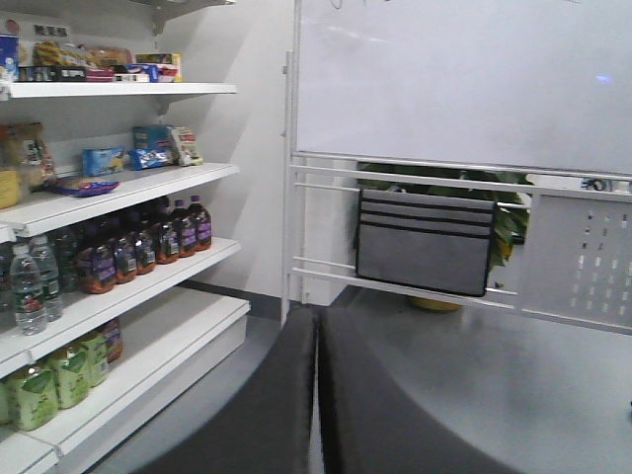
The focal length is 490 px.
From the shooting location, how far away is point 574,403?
1.66 m

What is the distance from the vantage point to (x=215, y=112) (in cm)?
201.8

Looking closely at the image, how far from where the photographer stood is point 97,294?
1.42 meters

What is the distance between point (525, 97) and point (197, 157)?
1.13 metres

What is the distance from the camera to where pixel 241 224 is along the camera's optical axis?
211.5 cm

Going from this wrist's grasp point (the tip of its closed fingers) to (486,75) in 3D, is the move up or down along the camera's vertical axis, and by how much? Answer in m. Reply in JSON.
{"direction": "up", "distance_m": 0.419}

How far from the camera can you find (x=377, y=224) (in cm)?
150.4

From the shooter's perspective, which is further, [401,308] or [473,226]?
[401,308]

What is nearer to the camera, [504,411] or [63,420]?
[63,420]

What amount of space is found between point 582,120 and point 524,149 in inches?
5.78

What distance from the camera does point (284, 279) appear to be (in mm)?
1693

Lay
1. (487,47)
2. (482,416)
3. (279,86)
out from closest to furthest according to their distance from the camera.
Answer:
(487,47) < (482,416) < (279,86)

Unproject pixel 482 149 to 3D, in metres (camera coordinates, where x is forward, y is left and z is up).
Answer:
(1.345, -0.464, 0.202)

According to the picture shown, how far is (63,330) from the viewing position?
1220mm

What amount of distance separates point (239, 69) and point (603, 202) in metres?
1.35

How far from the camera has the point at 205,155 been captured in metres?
2.09

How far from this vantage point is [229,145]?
2032 mm

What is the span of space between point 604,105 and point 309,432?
1.38 m

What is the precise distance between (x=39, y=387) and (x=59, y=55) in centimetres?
86.0

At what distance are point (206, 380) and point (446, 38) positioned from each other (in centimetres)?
127.6

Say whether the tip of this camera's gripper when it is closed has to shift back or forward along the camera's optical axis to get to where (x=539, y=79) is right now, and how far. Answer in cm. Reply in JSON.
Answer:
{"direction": "forward", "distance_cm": 112.6}

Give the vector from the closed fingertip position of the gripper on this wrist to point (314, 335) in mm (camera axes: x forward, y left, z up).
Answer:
(-20, 0, 7)

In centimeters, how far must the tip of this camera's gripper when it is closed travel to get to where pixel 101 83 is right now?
127.2

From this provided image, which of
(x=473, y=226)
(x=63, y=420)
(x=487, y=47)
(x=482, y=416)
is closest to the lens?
(x=63, y=420)

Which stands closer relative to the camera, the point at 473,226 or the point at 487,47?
the point at 487,47

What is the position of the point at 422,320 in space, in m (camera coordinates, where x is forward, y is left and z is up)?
(2.221, -0.494, -0.445)

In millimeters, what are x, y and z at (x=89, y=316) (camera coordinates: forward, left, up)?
(1291, 587, -246)
